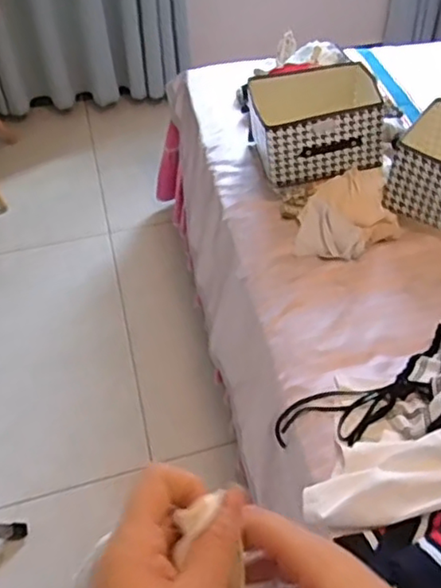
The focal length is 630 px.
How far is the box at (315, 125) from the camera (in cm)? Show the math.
Endpoints: (250, 136), (383, 113)
Real span: about 29.5 cm
Span in pixels = sqrt((383 - 250)^2 + (136 - 113)^2) = 135 px
Depth = focal length * real span / span in pixels = 630 * 29.5 / 135 = 137.7 cm
